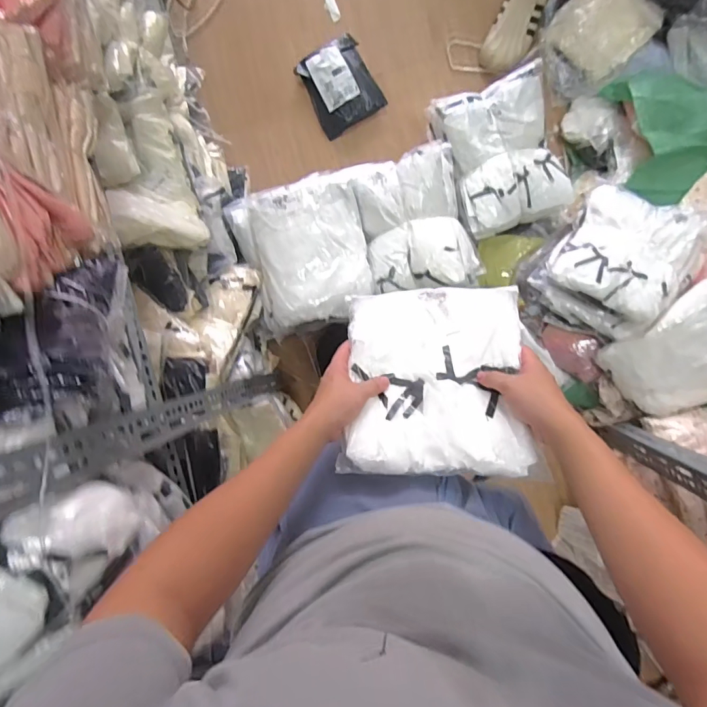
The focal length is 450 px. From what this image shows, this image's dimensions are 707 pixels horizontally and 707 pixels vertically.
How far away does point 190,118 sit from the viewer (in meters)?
1.17

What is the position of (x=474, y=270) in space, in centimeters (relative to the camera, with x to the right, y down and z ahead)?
(29.3, -20.3, 108.8)

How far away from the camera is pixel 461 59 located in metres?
1.21

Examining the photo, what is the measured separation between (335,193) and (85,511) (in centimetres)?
83.3

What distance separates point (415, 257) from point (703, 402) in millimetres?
729

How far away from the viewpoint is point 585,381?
1.11 metres

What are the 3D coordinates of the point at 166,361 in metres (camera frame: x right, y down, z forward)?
(-0.382, 0.015, 0.916)

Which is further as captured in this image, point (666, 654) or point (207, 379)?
point (207, 379)

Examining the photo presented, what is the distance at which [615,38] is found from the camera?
1.10m

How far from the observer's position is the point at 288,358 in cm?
128.5

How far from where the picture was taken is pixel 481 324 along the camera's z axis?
1.920 ft

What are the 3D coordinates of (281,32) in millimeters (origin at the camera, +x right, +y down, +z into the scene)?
(-210, -933, 1298)

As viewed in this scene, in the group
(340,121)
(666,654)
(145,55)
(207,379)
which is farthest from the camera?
(340,121)

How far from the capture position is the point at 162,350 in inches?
36.06

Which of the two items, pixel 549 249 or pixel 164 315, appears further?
pixel 549 249

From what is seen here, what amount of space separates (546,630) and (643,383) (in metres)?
0.97

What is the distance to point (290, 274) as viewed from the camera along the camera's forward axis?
100.6 cm

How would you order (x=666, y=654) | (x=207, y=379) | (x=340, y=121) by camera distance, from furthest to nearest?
1. (x=340, y=121)
2. (x=207, y=379)
3. (x=666, y=654)

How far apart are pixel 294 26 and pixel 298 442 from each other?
133.4 cm

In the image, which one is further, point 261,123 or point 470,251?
point 261,123

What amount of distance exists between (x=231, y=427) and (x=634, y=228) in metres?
1.01

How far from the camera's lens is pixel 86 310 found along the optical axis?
0.53m

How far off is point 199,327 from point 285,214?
1.076ft
